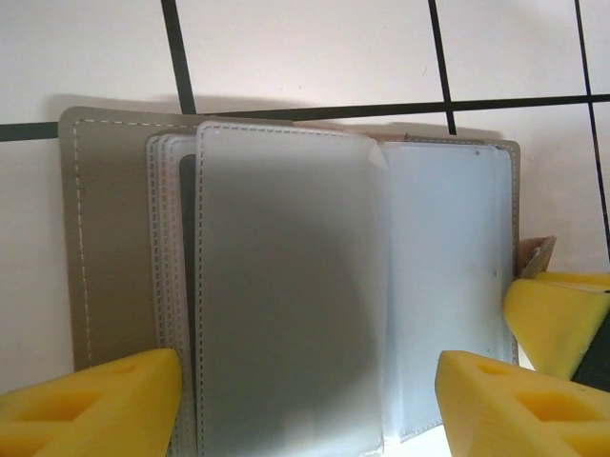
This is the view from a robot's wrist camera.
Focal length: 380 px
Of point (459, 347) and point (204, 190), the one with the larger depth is point (459, 347).
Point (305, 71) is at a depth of 0.12 metres.
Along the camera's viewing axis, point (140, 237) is 0.10 metres out.
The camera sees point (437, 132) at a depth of 0.14 metres.
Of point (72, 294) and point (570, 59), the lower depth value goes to point (72, 294).
